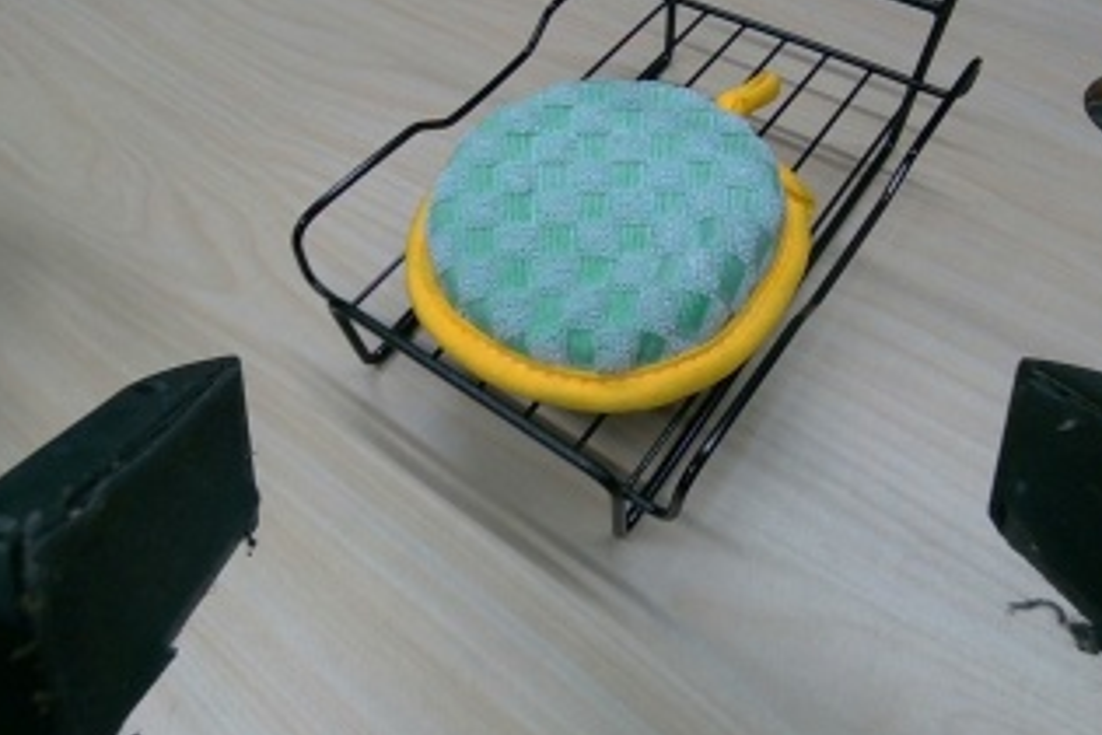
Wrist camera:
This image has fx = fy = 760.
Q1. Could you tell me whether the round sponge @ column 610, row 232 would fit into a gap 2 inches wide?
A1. No

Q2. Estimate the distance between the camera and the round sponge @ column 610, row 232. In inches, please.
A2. About 8.2 inches.

